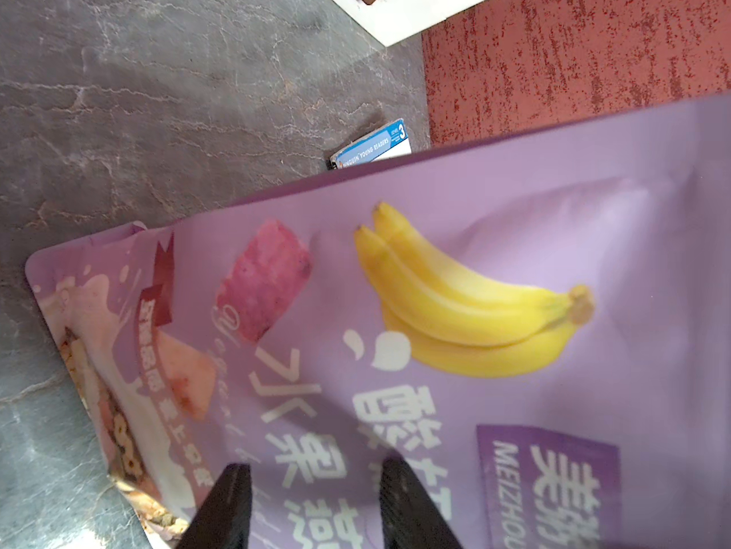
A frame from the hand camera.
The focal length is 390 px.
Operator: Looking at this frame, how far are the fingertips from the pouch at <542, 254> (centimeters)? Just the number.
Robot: 7.1
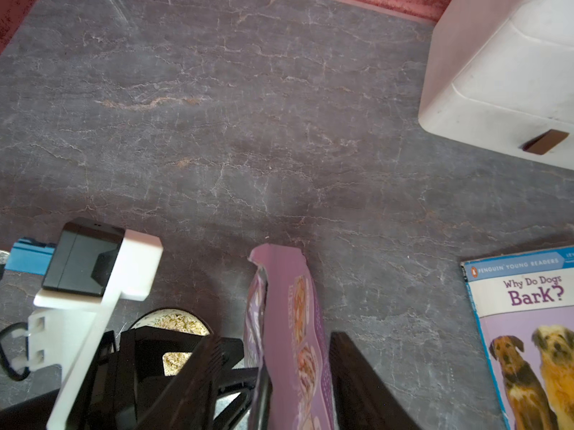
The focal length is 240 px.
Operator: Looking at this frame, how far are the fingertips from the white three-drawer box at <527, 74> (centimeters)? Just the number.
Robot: 34.4
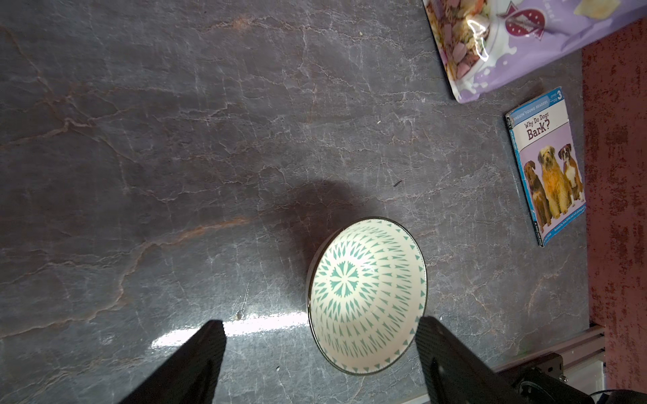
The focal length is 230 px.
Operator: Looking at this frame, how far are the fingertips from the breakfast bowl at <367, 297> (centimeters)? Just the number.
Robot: 15.2
